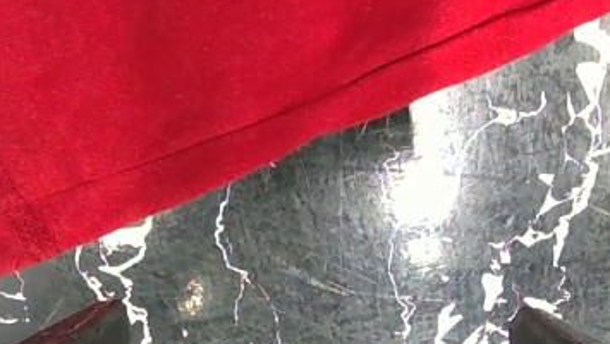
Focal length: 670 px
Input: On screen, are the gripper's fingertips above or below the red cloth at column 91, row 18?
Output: below
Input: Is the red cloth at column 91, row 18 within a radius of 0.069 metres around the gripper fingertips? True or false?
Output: false
